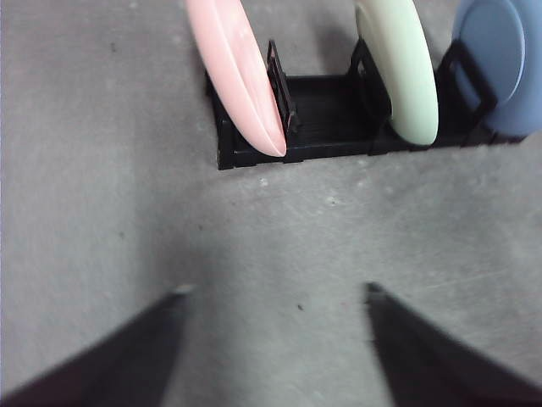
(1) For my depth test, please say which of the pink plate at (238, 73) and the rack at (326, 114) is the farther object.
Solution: The rack
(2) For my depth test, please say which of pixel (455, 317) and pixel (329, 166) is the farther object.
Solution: Pixel (329, 166)
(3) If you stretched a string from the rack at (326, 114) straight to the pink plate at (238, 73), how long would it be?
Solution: Approximately 21.1 cm
